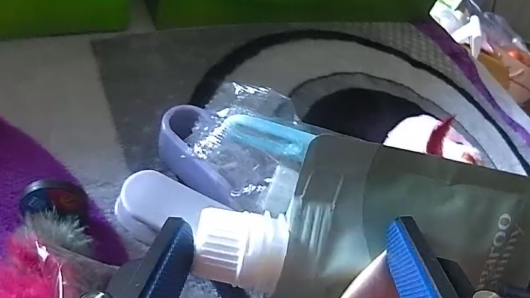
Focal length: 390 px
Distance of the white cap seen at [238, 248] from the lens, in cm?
10.8 centimeters or so.
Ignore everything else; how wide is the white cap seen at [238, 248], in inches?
Something like 1.1 inches.
